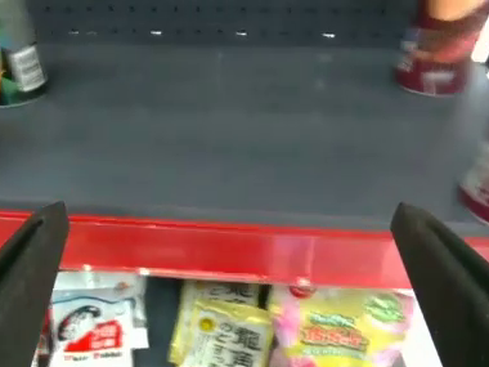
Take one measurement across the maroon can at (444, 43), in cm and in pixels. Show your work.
Actual span: about 5.7 cm
Endpoints: (407, 31), (471, 52)
Span in the image = sqrt((471 - 407)^2 + (52 - 31)^2) = 67 px
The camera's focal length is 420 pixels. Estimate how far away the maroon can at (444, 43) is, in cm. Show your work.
Depth = focal length * actual span / span in the image = 420 * 5.7 / 67 = 35.7 cm
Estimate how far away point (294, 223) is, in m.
0.275
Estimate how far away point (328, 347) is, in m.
0.552
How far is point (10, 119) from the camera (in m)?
0.377
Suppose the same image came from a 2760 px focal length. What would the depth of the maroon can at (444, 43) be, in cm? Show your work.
Depth = focal length * actual span / span in the image = 2760 * 5.7 / 67 = 234.8 cm
